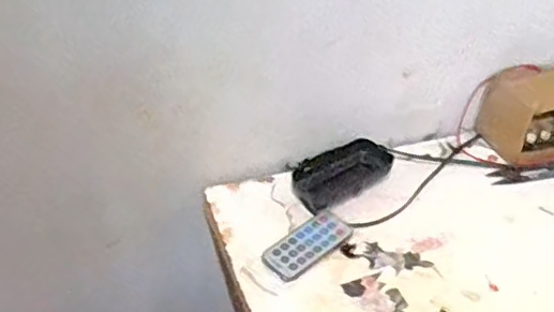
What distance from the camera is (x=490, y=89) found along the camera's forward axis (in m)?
0.705

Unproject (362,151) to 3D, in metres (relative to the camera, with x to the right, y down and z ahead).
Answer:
(0.089, -0.004, 0.683)

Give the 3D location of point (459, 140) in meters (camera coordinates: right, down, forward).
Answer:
(0.201, -0.017, 0.720)

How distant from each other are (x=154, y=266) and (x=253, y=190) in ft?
0.575

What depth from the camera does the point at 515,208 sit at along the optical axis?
63.8 centimetres

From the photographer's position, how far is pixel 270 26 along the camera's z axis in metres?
0.597

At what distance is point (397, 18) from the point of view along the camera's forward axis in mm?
640

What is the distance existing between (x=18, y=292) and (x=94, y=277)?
0.077 m

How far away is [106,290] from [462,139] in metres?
0.429

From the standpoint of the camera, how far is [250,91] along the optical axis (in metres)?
0.635

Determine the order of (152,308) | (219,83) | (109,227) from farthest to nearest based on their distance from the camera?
(152,308) > (109,227) > (219,83)

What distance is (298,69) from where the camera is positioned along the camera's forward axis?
638mm

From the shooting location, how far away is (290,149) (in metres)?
0.698

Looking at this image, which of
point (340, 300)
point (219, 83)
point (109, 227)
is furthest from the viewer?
point (109, 227)

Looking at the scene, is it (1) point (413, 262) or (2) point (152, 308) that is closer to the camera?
(1) point (413, 262)

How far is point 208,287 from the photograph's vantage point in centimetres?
78.7

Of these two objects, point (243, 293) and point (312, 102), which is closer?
point (243, 293)

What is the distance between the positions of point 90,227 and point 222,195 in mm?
153

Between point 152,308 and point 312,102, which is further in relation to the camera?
point 152,308

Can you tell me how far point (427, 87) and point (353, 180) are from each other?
0.132 meters

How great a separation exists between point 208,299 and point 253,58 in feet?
1.078

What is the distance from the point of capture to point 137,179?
0.657 m

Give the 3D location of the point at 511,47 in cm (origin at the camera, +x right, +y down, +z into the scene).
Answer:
(25.1, -11.6, 69.5)
